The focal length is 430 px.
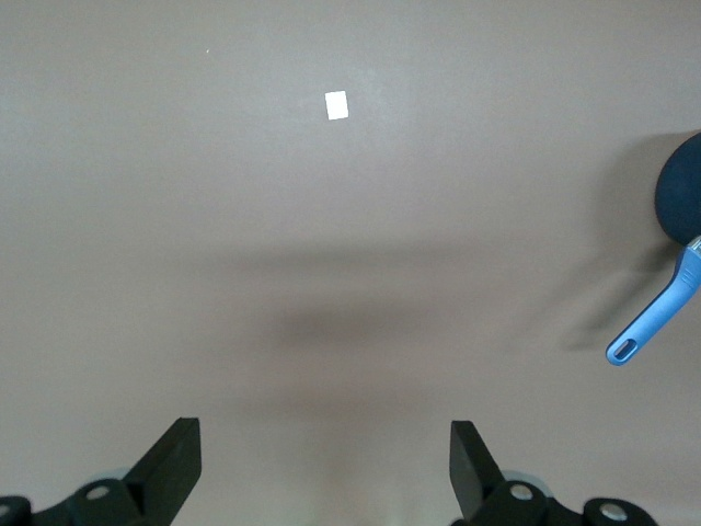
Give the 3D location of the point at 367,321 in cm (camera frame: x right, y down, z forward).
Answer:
(1.8, 7.2, 57.0)

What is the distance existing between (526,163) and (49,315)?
65.1 centimetres

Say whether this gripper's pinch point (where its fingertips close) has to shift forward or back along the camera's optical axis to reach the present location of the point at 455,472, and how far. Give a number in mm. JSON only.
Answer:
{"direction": "back", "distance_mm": 22}

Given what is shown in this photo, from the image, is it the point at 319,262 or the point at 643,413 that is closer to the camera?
the point at 319,262

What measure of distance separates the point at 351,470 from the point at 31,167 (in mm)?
586

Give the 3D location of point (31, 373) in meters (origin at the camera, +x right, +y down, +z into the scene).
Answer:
(-0.444, 0.145, 0.579)

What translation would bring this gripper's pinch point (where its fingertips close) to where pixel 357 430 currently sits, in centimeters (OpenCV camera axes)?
(1.6, 17.0, 44.2)

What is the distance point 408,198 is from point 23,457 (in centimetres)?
65.6

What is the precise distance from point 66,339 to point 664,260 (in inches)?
31.83

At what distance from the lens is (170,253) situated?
0.544m

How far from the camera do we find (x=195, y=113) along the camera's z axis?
507 mm

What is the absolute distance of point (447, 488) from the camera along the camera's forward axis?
24.80 inches

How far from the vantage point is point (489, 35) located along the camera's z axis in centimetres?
49.4

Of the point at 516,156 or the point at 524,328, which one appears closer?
the point at 516,156

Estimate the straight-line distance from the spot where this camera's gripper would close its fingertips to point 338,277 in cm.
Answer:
39.4

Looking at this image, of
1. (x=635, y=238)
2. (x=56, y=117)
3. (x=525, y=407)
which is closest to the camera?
(x=56, y=117)

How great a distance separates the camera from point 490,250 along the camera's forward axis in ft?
1.809

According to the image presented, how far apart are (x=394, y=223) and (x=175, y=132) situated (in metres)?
0.290

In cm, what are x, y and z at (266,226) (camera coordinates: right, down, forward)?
(-11.1, -5.3, 53.9)

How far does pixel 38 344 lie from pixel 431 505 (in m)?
0.604

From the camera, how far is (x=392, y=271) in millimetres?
555

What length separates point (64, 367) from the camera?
0.578 metres

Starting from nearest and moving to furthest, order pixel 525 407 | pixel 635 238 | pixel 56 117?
pixel 56 117, pixel 635 238, pixel 525 407

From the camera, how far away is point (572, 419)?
60.7cm

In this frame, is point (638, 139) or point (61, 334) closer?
point (638, 139)

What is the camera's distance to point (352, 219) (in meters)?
0.539

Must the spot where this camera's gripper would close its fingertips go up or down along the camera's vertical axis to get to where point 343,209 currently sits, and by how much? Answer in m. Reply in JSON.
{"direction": "up", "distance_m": 0.135}
